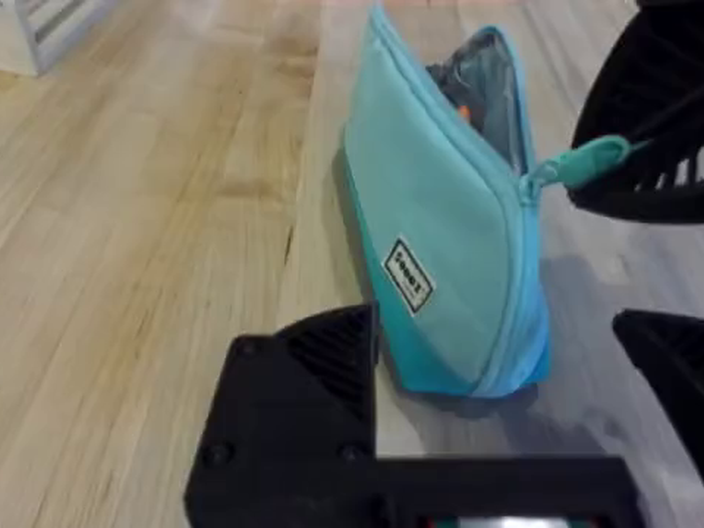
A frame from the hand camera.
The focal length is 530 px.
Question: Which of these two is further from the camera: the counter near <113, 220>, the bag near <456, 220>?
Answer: the counter

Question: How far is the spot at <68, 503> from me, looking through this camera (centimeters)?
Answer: 20.5 centimeters

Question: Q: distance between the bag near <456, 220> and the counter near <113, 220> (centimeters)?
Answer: 19.2 centimeters

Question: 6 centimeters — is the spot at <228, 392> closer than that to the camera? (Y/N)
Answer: N

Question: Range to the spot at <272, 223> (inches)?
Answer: 12.4 inches

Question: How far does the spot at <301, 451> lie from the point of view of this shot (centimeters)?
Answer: 11.0 centimeters

